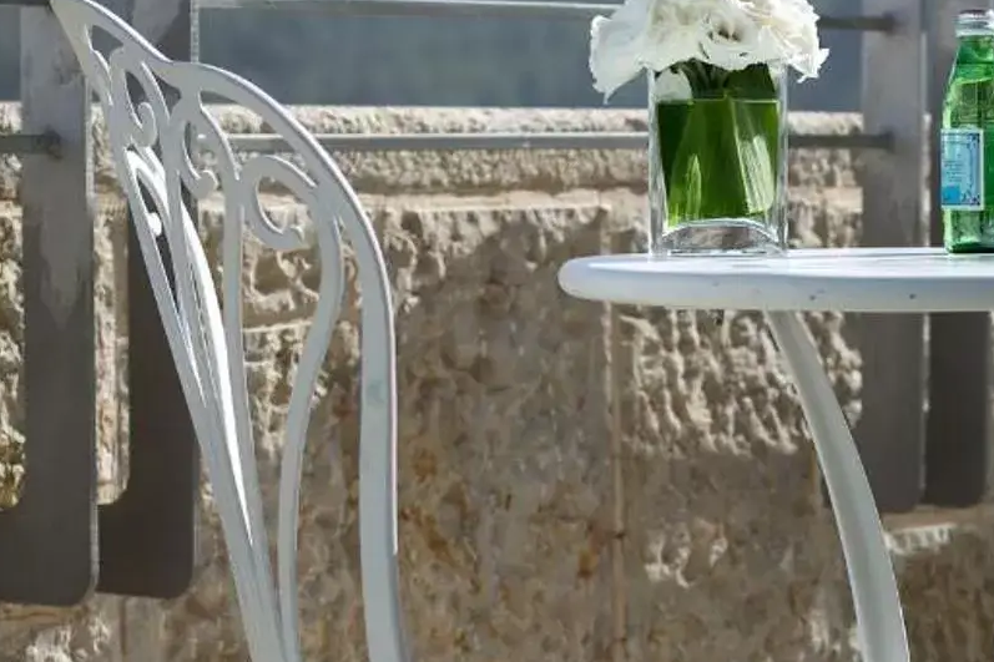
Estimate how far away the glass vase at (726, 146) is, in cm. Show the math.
Endpoints: (703, 63), (703, 254)
Actual span ≈ 13.7 cm
Span in pixels = 254 - 63 = 191 px
Focal length ≈ 3210 px
Distance from the camera = focal length · actual span / span in pixels = 3210 · 13.7 / 191 = 230.2 cm
